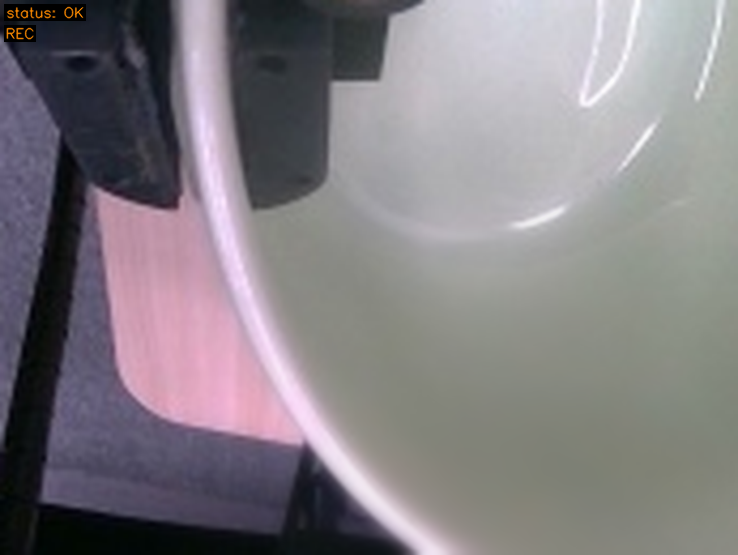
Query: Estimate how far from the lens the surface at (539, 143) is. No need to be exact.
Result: 180mm
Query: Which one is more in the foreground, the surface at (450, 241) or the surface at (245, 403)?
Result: The surface at (450, 241)
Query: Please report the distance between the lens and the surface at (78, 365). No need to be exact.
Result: 1346mm
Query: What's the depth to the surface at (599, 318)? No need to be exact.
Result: 178mm
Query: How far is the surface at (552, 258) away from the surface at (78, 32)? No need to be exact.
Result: 126mm
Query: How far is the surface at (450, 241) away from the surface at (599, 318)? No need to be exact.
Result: 31mm
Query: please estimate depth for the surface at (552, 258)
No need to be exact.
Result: 183mm
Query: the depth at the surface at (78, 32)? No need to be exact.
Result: 72mm
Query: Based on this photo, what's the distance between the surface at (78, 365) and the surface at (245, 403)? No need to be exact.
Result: 1080mm
